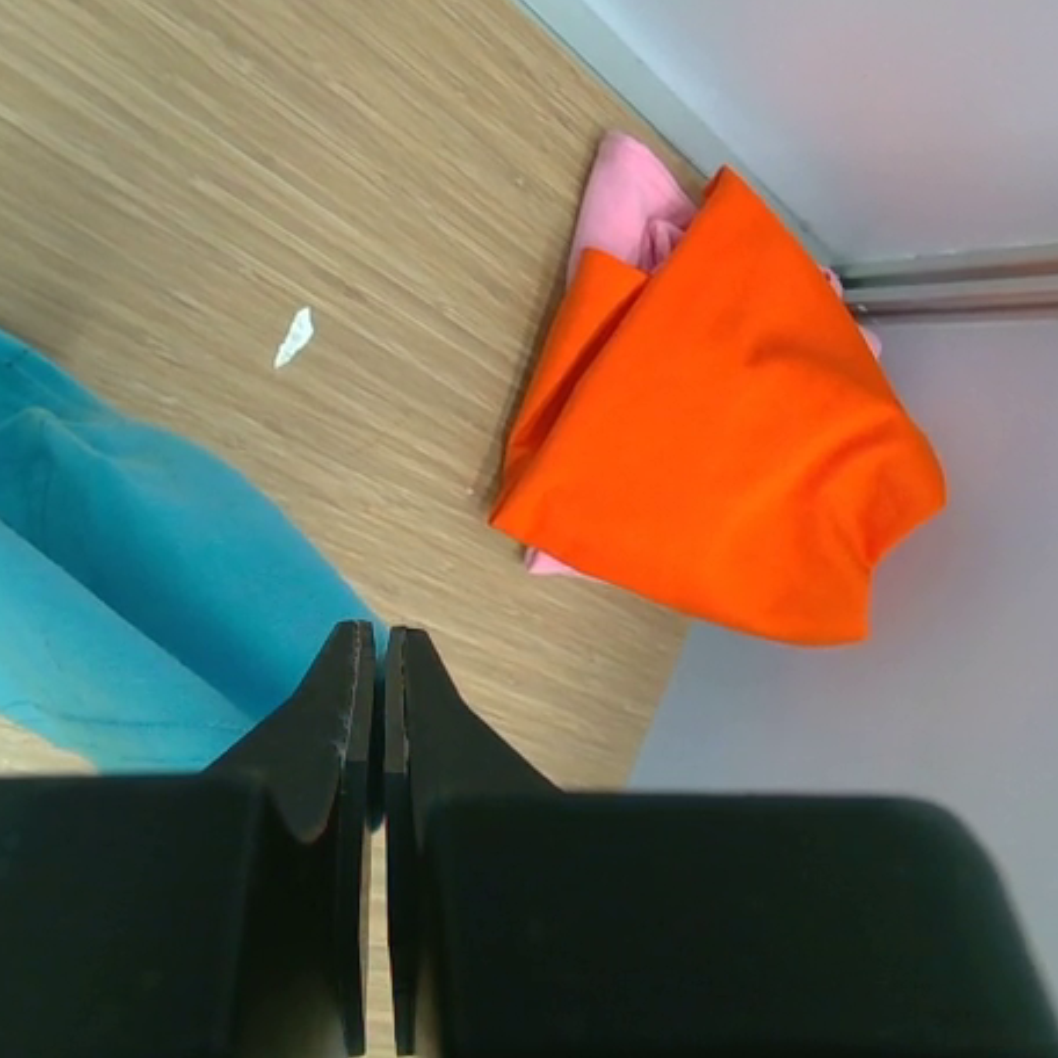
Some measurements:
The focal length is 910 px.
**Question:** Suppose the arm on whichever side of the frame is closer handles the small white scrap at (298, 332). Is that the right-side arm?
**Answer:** No

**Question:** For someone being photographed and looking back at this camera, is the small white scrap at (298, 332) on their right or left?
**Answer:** Right

